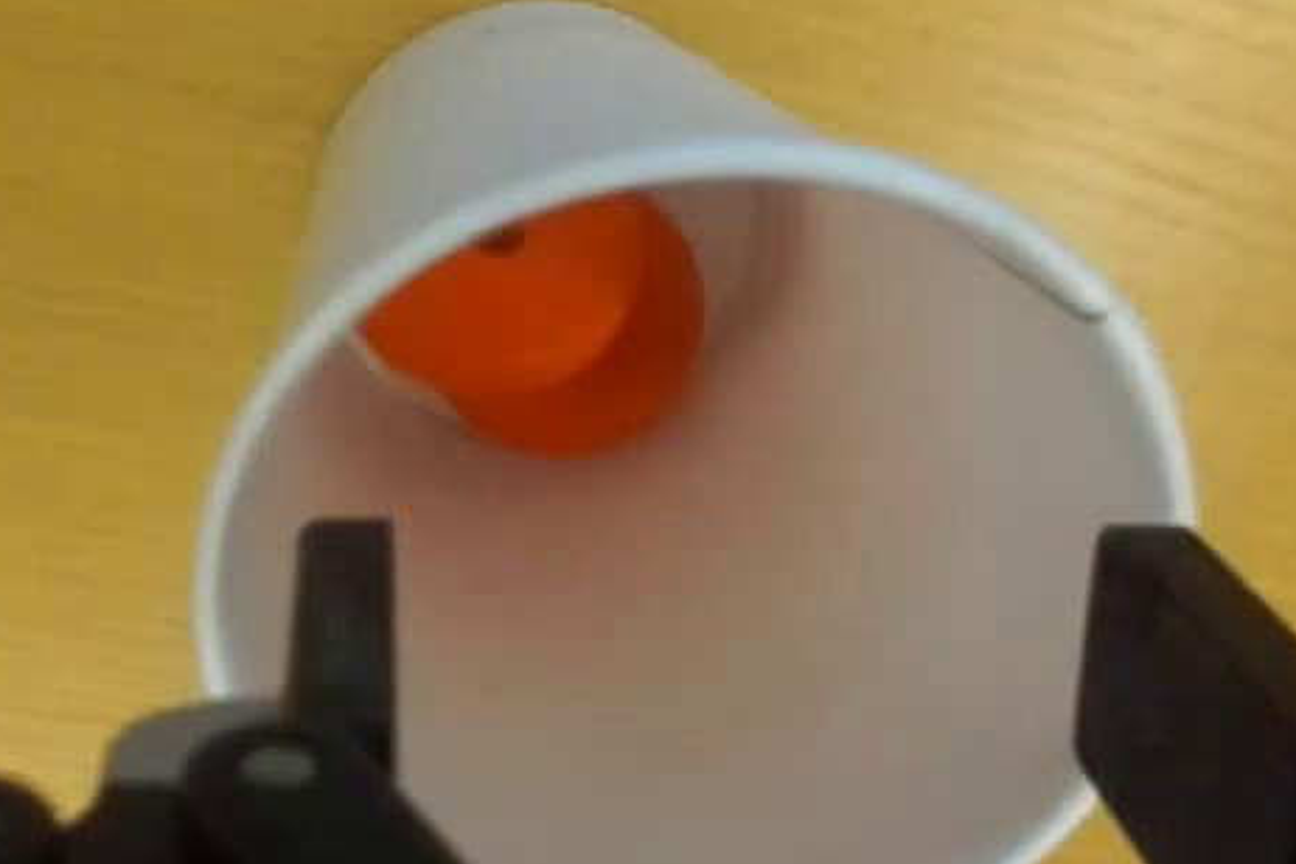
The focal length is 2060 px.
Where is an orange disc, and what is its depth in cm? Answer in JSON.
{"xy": [497, 324], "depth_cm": 27.4}
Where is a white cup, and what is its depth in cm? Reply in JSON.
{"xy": [736, 618], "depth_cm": 24.3}
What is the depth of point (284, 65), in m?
0.271
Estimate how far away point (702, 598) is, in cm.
24.9
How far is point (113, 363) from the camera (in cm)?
28.7
